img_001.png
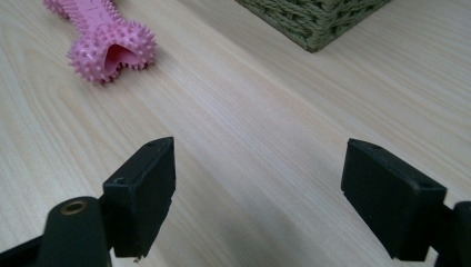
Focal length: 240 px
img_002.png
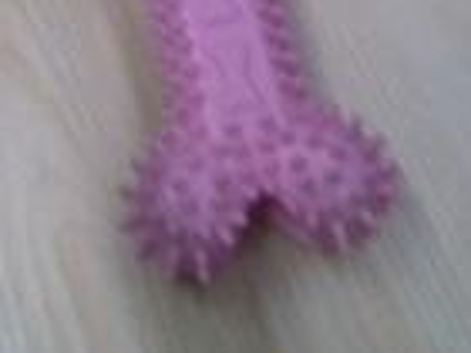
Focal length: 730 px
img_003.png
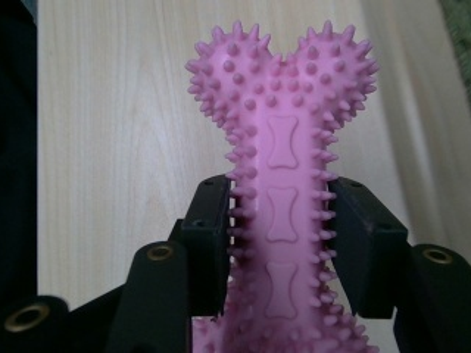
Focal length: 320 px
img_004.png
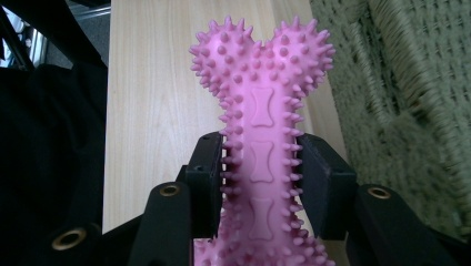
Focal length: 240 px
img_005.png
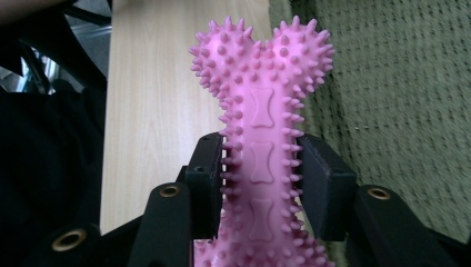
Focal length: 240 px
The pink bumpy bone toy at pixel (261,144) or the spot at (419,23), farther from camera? spot at (419,23)
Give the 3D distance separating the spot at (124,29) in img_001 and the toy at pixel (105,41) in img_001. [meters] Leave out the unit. 0.016
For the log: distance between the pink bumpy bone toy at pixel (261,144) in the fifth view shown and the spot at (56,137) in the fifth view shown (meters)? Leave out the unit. 0.445
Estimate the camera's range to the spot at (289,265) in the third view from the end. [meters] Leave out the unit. 0.075
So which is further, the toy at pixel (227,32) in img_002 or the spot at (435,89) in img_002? spot at (435,89) in img_002
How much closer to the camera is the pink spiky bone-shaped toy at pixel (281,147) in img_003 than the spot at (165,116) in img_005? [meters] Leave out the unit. 0.240
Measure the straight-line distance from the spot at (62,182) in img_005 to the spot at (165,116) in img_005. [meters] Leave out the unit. 0.206
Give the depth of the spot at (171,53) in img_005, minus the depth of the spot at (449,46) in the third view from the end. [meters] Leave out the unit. 0.178
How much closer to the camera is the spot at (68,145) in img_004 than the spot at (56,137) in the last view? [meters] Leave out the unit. 0.069
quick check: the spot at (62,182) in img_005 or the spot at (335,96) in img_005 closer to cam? spot at (335,96) in img_005
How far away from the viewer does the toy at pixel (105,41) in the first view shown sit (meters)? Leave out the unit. 0.160
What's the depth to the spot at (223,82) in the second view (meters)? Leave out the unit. 0.156
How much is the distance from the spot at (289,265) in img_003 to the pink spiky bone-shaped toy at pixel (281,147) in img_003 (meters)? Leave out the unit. 0.028
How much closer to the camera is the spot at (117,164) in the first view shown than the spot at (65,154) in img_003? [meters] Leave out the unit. 0.044
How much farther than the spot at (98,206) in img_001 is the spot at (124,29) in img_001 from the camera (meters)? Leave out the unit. 0.104
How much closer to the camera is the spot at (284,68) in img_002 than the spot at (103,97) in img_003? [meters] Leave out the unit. 0.036
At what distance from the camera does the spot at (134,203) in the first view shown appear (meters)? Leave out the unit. 0.064
